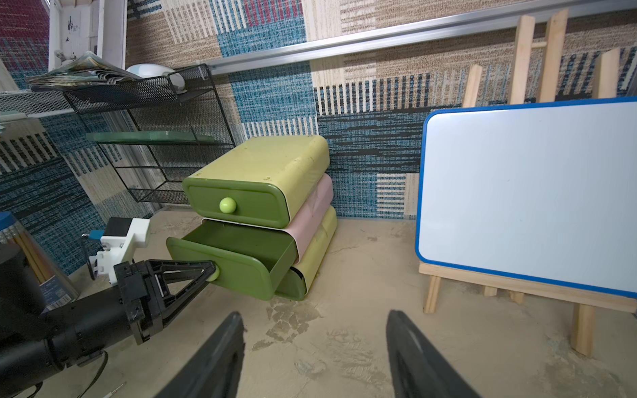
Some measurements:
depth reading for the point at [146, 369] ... 14.2 inches.
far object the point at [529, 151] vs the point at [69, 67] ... The point at [69, 67].
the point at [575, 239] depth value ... 11.2 inches.
